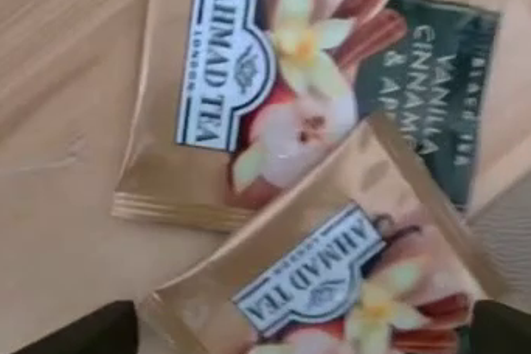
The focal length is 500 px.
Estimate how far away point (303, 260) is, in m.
0.107
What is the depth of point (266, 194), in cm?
10.4
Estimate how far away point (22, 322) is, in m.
0.103
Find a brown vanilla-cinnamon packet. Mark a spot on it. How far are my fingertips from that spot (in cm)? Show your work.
Where the fingertips would meet: at (308, 326), depth ≈ 11.0 cm
Brown vanilla-cinnamon packet: at (300, 41), depth ≈ 10.0 cm
Forward = object depth - fingertip depth = 10.0 - 11.0 = -1.0 cm
Right of the fingertips ≈ -0.2 cm
Down from the fingertips ≈ -5.9 cm
Distance = sqrt(forward^2 + right^2 + down^2) = sqrt((-1.0)^2 + (-0.2)^2 + (-5.9)^2) = 6.0 cm
